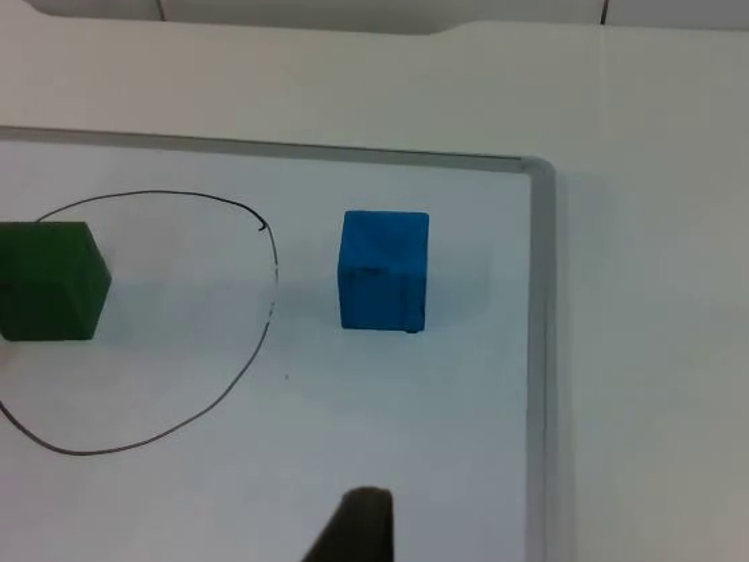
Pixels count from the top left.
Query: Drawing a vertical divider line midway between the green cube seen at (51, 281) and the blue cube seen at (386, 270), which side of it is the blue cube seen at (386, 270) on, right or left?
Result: right
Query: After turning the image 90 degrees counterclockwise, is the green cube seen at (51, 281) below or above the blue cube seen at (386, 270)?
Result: below
